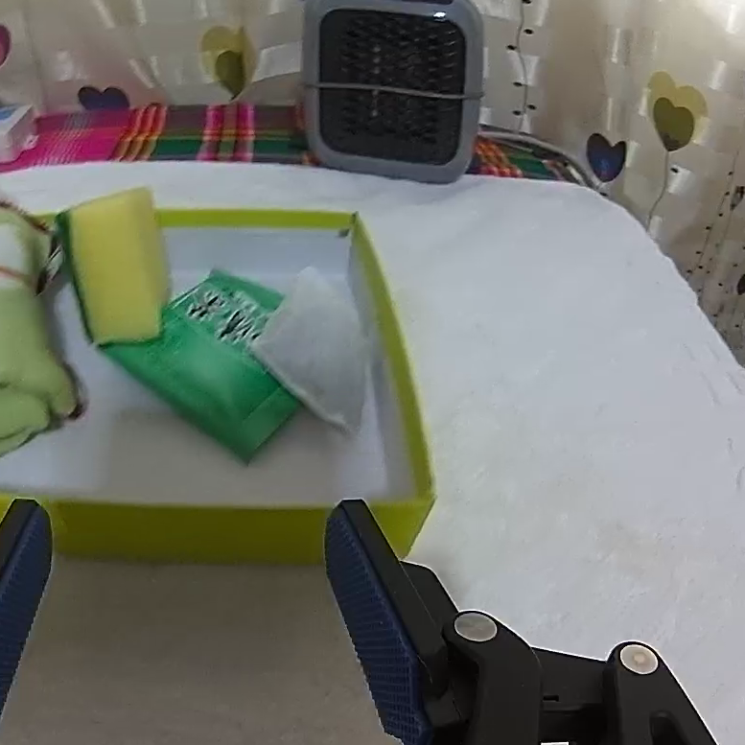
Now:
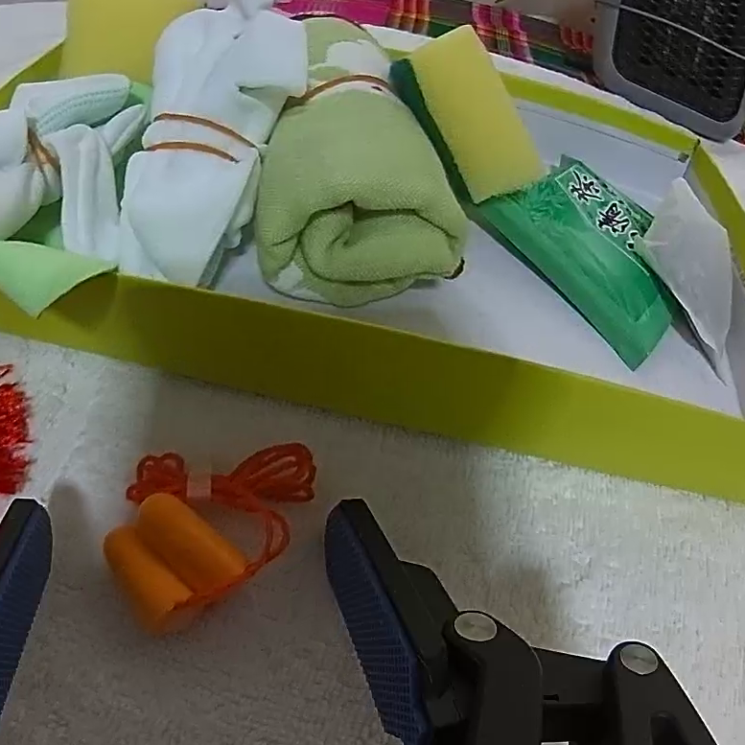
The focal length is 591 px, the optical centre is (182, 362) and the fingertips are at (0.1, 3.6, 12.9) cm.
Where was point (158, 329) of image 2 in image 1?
out of view
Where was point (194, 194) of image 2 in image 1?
out of view
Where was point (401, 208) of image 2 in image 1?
out of view
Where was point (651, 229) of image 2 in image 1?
[265, 329]
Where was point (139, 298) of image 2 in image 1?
out of view
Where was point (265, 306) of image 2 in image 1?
out of view
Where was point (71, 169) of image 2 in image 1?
out of view
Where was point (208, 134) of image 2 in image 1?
out of view
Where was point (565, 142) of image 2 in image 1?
[220, 253]
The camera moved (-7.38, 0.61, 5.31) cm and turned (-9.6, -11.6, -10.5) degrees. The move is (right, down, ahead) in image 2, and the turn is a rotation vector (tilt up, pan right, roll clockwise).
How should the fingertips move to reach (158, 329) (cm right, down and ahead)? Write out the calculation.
In image 1: out of view, so can't triangulate
Depth by eye ≈ 13.5 cm
Right of the camera = (x − centre x) × depth ÷ focal length = (158 − 182) × 13.5 ÷ 591 = -0.5 cm
Down from the camera = (y − centre y) × depth ÷ focal length = (329 − 362) × 13.5 ÷ 591 = -0.8 cm
Offset = (right, down, depth) − fingertips = (-0.5, -0.8, 13.5) − (0.1, 3.6, 12.9) = (-0.6, -4.4, 0.6) cm
Would closing now pinch that exact spot? no
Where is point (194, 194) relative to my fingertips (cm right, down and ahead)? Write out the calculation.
In image 1: out of view, so can't triangulate
Depth by eye ≈ 14.3 cm
Right of the camera = (x − centre x) × depth ÷ focal length = (194 − 182) × 14.3 ÷ 591 = 0.3 cm
Down from the camera = (y − centre y) × depth ÷ focal length = (194 − 362) × 14.3 ÷ 591 = -4.1 cm
Offset = (right, down, depth) − fingertips = (0.3, -4.1, 14.3) − (0.1, 3.6, 12.9) = (0.2, -7.7, 1.4) cm
Would closing now pinch that exact spot? no
